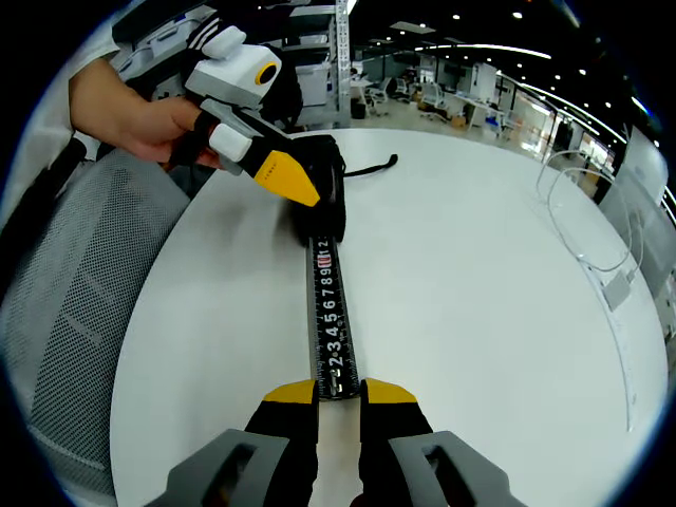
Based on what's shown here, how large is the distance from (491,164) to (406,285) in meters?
0.41

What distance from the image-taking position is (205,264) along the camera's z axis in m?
0.19

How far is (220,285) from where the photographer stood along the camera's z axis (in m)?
0.18

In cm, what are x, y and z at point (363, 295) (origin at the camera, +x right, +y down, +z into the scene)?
(1.8, 2.0, 17.0)

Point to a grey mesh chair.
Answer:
(64,317)

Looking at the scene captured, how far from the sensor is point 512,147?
2.80m

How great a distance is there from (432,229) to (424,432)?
197 mm

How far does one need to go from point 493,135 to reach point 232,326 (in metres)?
4.92

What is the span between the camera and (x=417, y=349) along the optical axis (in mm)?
141

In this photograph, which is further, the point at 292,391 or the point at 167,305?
the point at 167,305

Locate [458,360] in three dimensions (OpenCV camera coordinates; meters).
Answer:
(0.083, 0.065, 0.133)

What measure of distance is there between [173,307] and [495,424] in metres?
0.28

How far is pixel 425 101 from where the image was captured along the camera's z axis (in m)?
3.40

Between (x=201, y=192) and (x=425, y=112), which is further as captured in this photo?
(x=425, y=112)

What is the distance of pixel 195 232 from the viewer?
0.753ft

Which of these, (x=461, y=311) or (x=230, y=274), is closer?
(x=461, y=311)

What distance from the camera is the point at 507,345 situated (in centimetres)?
13.4

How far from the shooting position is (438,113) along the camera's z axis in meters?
3.33
